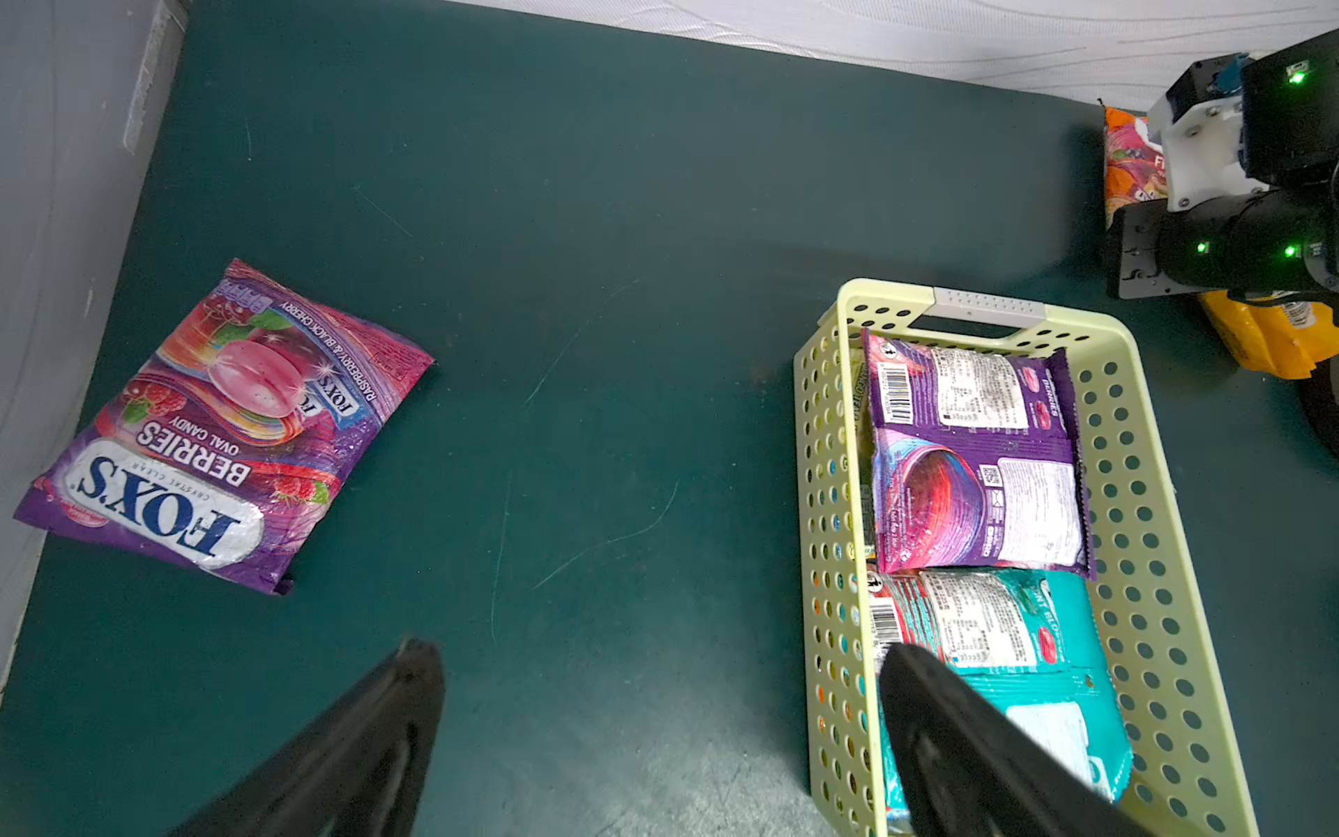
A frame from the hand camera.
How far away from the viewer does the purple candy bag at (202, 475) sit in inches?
around 9.5 inches
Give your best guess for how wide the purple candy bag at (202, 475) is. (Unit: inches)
around 4.7 inches
